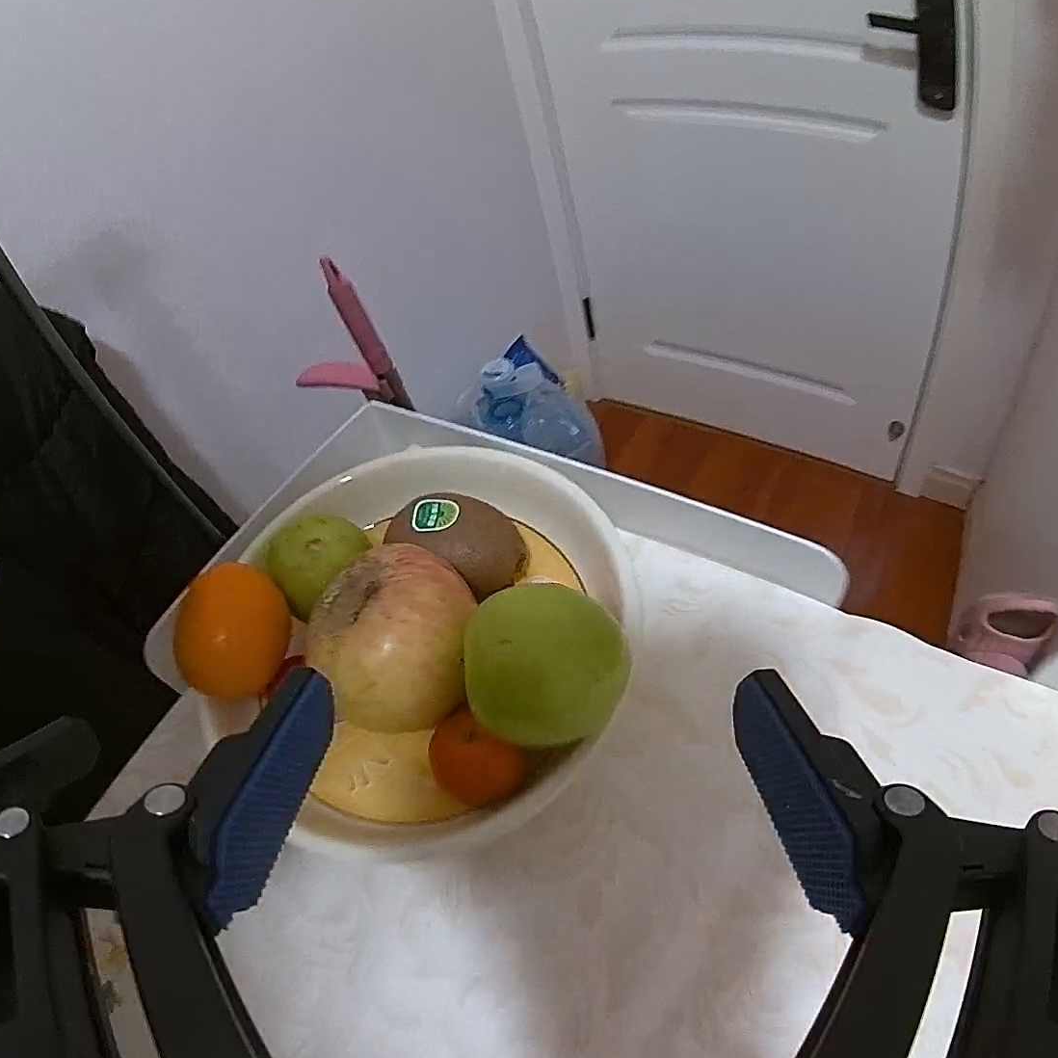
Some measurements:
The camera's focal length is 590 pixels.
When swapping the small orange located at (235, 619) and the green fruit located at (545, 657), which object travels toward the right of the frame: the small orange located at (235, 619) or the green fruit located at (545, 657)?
the small orange
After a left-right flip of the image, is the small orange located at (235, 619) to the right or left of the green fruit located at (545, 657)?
right
